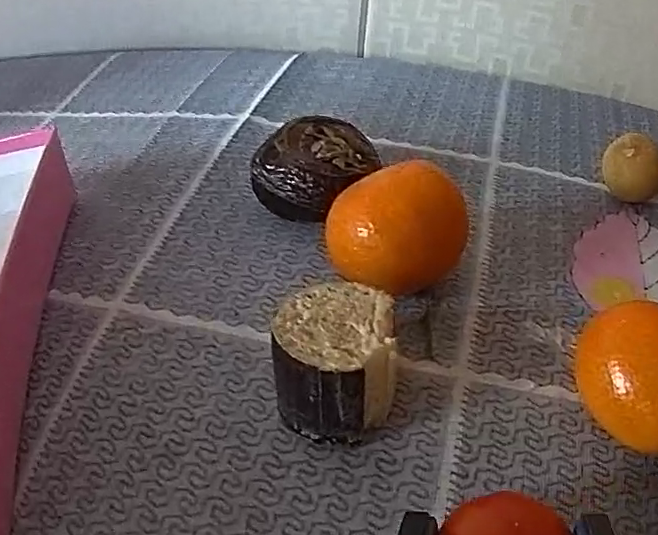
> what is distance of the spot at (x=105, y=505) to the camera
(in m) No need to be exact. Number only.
0.13
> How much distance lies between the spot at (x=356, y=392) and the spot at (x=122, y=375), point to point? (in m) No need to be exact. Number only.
0.07
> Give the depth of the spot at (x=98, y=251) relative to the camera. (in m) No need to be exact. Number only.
0.20
